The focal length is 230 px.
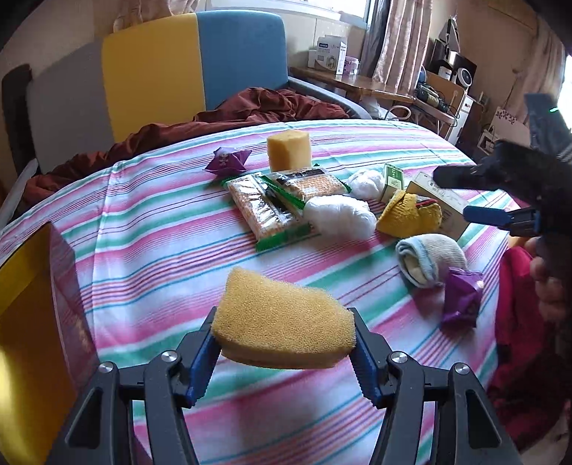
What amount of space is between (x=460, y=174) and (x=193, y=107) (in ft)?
2.935

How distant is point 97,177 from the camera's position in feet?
0.939

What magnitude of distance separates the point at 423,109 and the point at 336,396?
1.895 m

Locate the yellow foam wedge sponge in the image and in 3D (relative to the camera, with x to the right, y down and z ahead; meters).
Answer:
(282, 332), at (-0.001, 0.041, 0.087)

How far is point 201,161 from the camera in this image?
1.048 ft

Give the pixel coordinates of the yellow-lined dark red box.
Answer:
(30, 318)

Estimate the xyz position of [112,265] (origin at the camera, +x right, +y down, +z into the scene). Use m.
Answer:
(-0.181, 0.031, 0.187)

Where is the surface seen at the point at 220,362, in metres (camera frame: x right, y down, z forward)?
(-0.048, 0.094, 0.142)

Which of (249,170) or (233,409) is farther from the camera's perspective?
(249,170)

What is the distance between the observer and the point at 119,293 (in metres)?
0.169

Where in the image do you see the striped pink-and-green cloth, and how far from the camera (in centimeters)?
(165,228), 22.5 centimeters

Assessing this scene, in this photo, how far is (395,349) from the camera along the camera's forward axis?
0.517 ft

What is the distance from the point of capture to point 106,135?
1.988 feet

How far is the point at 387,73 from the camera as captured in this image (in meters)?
1.209

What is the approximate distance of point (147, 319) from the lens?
0.157 metres

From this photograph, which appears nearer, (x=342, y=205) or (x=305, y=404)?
(x=305, y=404)

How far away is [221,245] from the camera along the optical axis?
216mm

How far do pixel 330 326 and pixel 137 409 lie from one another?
0.157 m

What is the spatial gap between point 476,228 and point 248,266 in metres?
0.366

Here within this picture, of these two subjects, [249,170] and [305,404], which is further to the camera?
[249,170]
